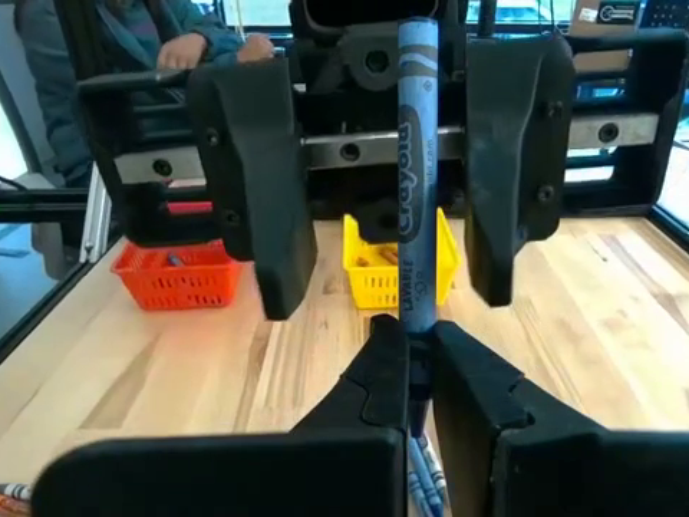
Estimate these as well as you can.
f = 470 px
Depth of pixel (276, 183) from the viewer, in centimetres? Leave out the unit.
10.5
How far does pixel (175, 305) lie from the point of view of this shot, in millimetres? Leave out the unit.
482
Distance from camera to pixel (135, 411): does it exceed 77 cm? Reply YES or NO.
NO.
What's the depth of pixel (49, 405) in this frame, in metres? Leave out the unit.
0.384
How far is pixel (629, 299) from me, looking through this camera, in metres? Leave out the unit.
0.471
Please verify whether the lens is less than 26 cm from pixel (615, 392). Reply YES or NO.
NO.
